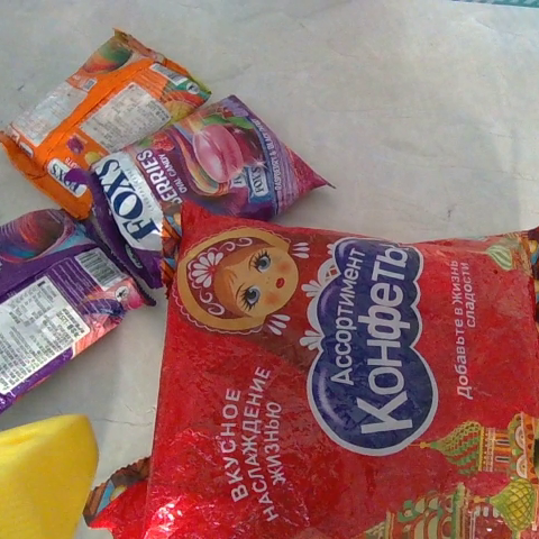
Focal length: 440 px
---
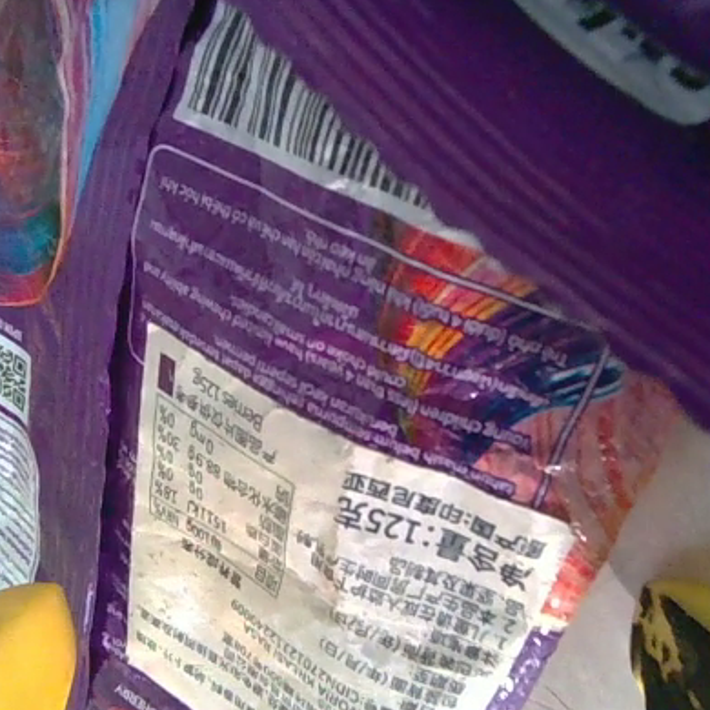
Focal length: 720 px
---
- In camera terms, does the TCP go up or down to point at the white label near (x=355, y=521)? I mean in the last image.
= up
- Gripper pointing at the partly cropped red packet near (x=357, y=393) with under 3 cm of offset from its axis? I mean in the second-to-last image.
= no
